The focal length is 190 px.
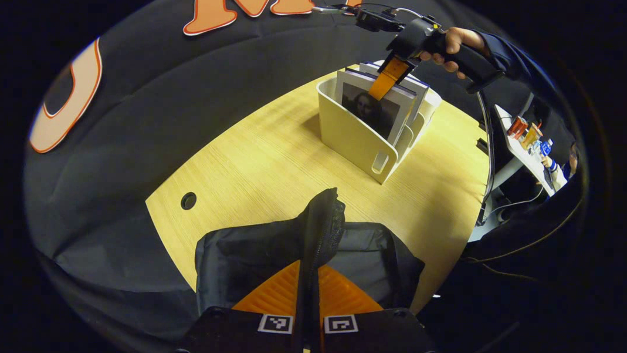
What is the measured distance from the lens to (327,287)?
10.3 centimetres

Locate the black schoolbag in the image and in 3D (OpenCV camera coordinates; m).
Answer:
(244, 256), at (-0.126, 0.167, 0.301)

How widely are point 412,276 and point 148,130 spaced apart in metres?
0.696

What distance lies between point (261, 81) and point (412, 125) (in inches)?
17.52

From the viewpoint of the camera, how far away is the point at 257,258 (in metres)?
0.301

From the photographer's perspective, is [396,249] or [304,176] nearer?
[396,249]

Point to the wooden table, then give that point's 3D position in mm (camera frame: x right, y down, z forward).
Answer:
(257, 162), at (-146, -42, 473)

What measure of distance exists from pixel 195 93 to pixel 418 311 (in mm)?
781

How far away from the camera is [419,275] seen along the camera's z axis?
0.304 metres

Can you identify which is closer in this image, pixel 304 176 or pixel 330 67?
pixel 304 176

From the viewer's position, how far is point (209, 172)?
0.458m

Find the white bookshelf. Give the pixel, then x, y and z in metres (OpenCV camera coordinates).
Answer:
[350,137], at (0.081, -0.098, 0.399)

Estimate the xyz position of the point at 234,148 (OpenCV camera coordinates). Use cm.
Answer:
(-22.4, -9.3, 49.8)

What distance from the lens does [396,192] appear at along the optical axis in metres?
0.432

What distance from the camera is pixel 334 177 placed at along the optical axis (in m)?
0.452

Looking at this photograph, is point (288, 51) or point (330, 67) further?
point (330, 67)

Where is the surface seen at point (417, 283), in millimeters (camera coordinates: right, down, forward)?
(231, 251, 295)

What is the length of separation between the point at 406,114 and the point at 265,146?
365mm

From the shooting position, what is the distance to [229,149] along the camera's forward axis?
49.6 cm

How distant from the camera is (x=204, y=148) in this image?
1.646 ft
